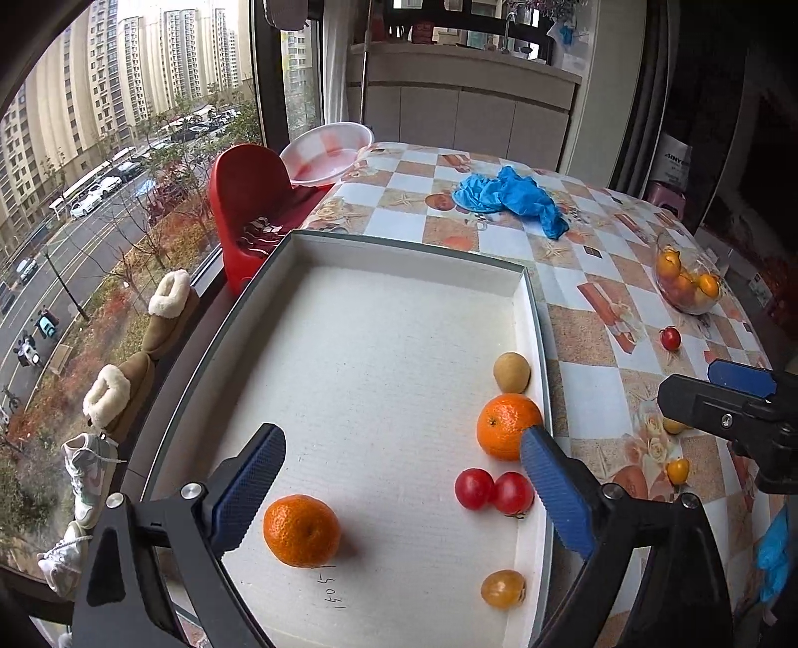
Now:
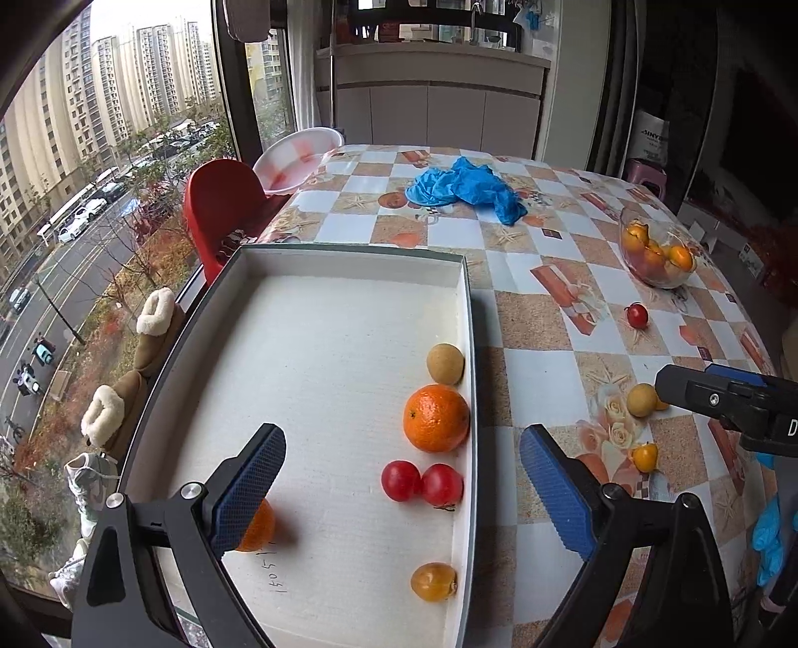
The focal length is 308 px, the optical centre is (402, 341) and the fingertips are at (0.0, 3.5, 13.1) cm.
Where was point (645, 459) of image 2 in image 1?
[679, 472]
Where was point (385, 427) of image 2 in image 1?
[451, 434]
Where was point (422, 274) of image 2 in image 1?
[481, 280]
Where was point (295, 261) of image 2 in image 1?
[346, 253]
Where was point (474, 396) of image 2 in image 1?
[547, 406]
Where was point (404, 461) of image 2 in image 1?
[480, 469]
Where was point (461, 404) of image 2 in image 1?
[538, 413]
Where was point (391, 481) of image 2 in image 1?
[467, 490]
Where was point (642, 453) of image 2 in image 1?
[676, 467]
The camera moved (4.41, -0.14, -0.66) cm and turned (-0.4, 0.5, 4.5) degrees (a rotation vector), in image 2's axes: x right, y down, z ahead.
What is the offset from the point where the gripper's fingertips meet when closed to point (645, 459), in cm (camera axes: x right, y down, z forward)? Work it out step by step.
Match in image 1: (679, 472)
Lens distortion: too large to triangulate
Depth ~ 15.2 cm
Right of the camera ~ 16.9 cm
Down from the camera ~ 8.2 cm
From the fingertips = (right, down, depth) - fingertips = (16.9, 8.2, 15.2) - (0.0, 3.5, 13.1) = (16.9, 4.7, 2.1) cm
Between the fingers? no
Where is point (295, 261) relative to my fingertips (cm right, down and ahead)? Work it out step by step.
Match in image 1: (346, 253)
Lens distortion: too large to triangulate
Depth ~ 26.5 cm
Right of the camera ~ -9.9 cm
Down from the camera ~ -7.3 cm
From the fingertips = (right, down, depth) - fingertips = (-9.9, -7.3, 26.5) - (0.0, 3.5, 13.1) = (-9.9, -10.8, 13.4) cm
Between the fingers? no
